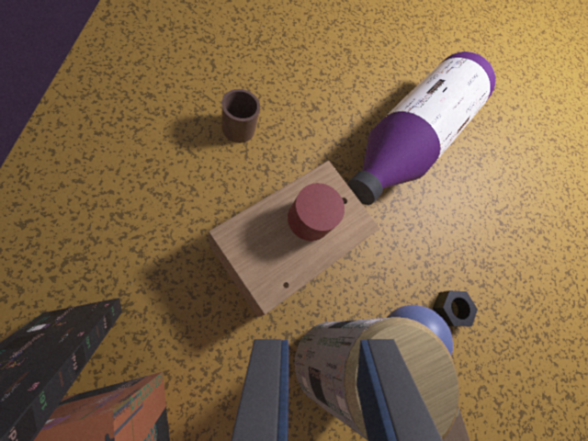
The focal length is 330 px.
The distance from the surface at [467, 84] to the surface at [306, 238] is 23 centimetres.
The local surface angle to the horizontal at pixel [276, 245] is 0 deg.
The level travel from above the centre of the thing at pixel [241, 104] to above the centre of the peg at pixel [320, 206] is 12 centimetres.
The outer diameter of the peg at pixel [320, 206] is 4 centimetres.
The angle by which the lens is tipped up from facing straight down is 22 deg.
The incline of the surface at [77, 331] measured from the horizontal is 69 deg.
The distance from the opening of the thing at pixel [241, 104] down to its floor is 3 centimetres.
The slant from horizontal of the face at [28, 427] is 90 deg.
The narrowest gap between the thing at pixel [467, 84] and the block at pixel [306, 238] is 1 centimetre.
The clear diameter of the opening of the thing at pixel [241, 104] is 3 centimetres.
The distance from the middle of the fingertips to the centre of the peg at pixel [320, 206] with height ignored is 10 centimetres.
